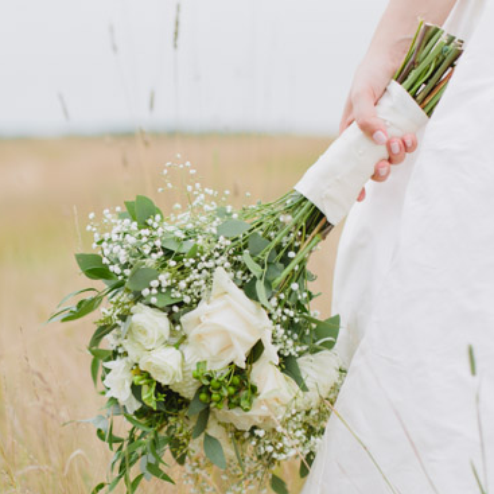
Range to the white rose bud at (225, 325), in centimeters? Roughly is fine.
Roughly 79 cm
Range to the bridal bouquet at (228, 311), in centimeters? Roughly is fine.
Roughly 80 cm
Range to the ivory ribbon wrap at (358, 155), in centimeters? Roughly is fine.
Roughly 85 cm
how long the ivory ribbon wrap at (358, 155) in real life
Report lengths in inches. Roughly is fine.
Roughly 4 in
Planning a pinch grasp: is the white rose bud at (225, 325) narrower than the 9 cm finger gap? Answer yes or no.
Yes
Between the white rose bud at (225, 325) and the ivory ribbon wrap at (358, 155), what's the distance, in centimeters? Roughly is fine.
Roughly 17 cm
